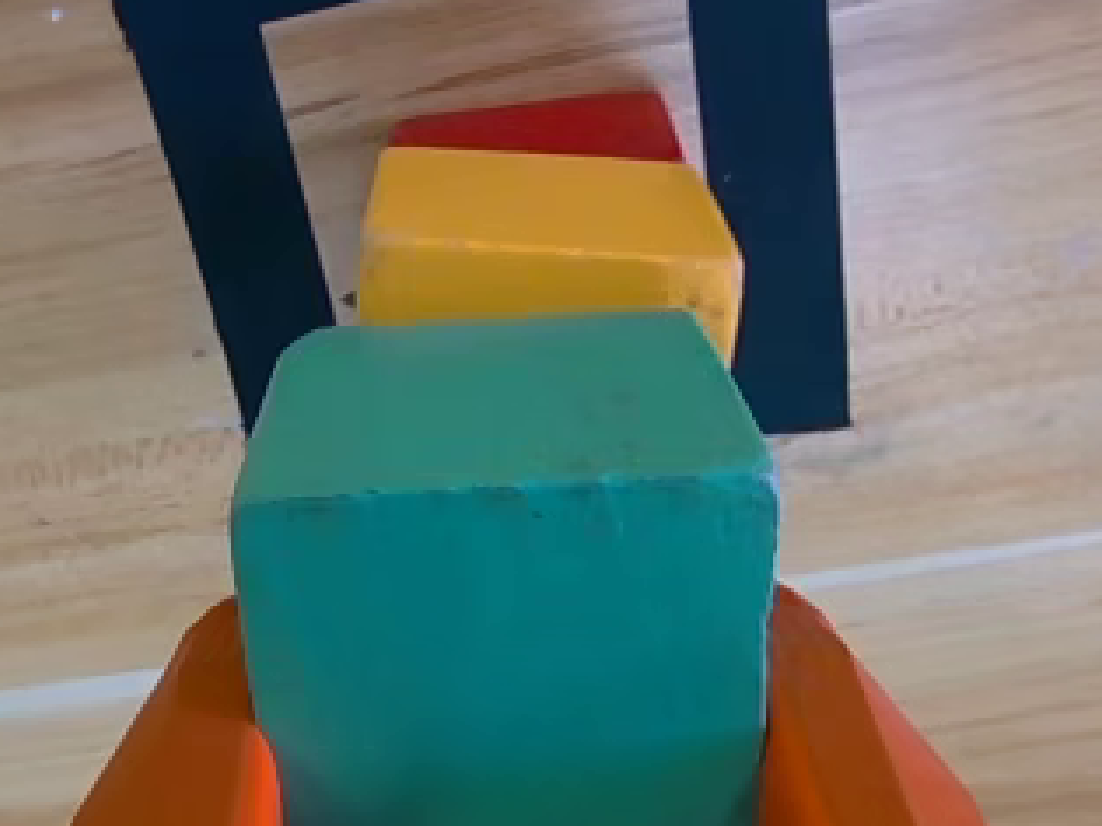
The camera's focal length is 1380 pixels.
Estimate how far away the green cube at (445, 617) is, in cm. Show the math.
Real size ≈ 4.0 cm
Edges: (241, 624), (769, 606)
Size in pixels = sqrt((769 - 241)^2 + (624 - 606)^2) = 528 px
Distance from the camera = focal length * real size / size in pixels = 1380 * 4.0 / 528 = 10.5 cm
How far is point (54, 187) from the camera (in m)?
0.22
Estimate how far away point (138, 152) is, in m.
0.22
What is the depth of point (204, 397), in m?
0.24
